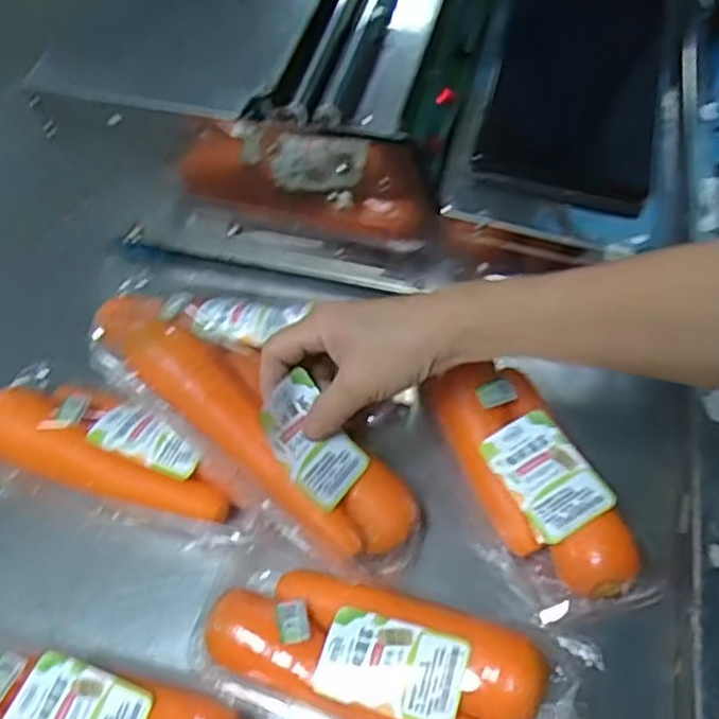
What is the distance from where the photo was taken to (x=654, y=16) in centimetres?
78.0

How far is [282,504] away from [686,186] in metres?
0.450

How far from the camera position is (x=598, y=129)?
2.781 ft

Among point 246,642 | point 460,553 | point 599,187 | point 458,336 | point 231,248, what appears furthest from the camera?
point 599,187

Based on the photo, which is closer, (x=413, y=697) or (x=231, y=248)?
(x=413, y=697)

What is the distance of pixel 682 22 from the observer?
777 millimetres

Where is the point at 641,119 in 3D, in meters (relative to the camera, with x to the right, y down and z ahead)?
(0.317, -0.270, 0.837)

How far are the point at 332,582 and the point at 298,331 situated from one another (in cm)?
15.9

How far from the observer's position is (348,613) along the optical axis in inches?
17.16

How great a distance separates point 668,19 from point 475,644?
0.679 metres

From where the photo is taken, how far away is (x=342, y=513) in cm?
44.8

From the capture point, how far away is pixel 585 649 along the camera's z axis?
0.426 m

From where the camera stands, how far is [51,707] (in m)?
0.415

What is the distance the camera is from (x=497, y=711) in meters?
0.411

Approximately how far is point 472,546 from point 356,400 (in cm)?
14.9

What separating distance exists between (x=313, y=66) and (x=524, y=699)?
472 millimetres

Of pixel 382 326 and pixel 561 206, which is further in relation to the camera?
pixel 561 206

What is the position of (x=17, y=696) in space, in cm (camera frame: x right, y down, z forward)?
(-19.2, 18.9, 41.8)

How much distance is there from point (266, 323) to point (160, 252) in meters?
0.180

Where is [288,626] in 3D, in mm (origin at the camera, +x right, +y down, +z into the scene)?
(-41, 155, 433)

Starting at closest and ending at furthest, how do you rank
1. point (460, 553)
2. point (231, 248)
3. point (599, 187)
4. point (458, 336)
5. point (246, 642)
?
point (458, 336) < point (246, 642) < point (460, 553) < point (231, 248) < point (599, 187)

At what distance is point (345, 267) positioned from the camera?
1.932 feet

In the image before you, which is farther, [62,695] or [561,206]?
[561,206]
